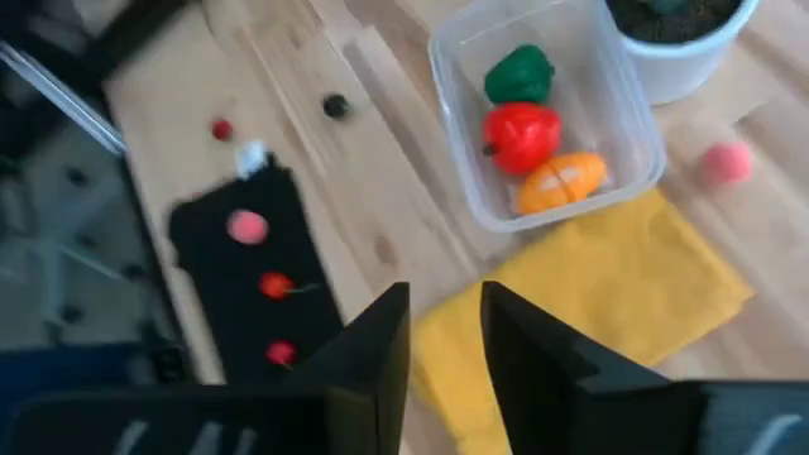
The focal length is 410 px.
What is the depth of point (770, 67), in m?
0.303
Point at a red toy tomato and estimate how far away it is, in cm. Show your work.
Position in the image: (521, 125)
Opposite edges: (484, 139), (560, 139)
Apparent size = 560 - 484 = 76 px
True size ≈ 5.9 cm
Distance from the camera = focal length × true size / apparent size = 410 × 5.9 / 76 = 31.8 cm
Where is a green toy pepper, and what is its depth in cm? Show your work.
Position in the image: (518, 77)
Opposite edges: (485, 75), (552, 73)
Apparent size = √((552 - 485)² + (75 - 73)²) = 67 px
True size ≈ 5.3 cm
Distance from the camera = focal length × true size / apparent size = 410 × 5.3 / 67 = 32.4 cm
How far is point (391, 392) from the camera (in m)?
0.072
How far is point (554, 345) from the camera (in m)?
0.069
